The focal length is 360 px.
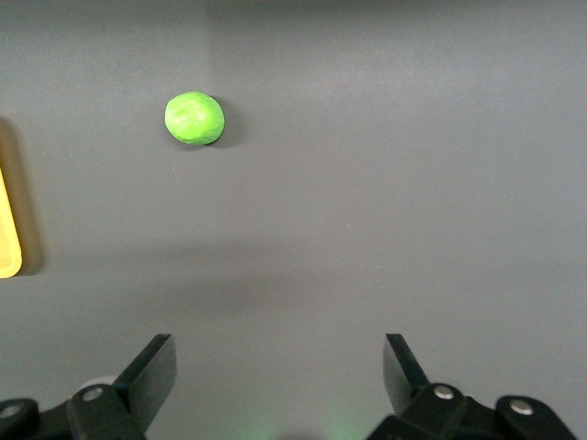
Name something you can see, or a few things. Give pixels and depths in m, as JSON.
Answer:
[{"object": "apple", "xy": [194, 118], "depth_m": 0.472}]

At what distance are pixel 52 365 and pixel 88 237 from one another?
262 millimetres

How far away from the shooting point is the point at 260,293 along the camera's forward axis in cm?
60.0

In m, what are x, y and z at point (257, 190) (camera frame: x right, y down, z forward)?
(-0.061, -0.049, 0.559)

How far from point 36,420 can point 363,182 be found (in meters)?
0.500

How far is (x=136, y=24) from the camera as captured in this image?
508 millimetres

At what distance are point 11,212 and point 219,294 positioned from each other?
0.366 meters

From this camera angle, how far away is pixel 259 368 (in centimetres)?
63.3

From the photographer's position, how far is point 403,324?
1.992 feet

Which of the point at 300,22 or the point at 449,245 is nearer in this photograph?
the point at 300,22

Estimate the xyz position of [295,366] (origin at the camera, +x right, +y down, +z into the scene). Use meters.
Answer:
(0.000, 0.258, 0.631)

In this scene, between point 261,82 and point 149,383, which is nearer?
point 149,383

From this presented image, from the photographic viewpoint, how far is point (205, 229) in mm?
576

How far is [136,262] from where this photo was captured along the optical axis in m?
0.592

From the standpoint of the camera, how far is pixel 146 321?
61.7 centimetres

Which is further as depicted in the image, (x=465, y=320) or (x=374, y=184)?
(x=465, y=320)

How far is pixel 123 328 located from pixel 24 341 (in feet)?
0.609

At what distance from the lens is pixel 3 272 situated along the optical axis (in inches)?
22.60
